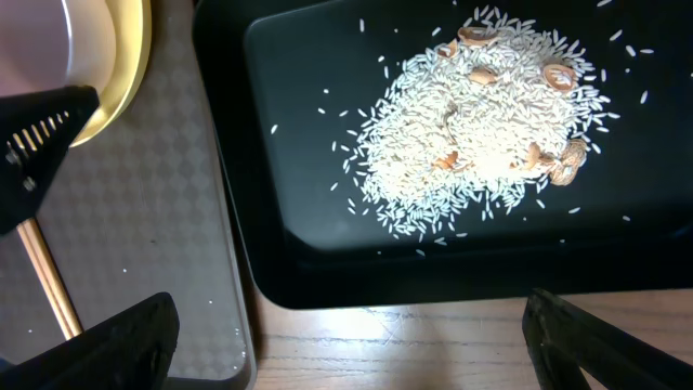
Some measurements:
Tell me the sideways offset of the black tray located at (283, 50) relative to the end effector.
Left: 38 millimeters.
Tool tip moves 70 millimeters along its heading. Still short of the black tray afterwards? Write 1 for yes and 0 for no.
1
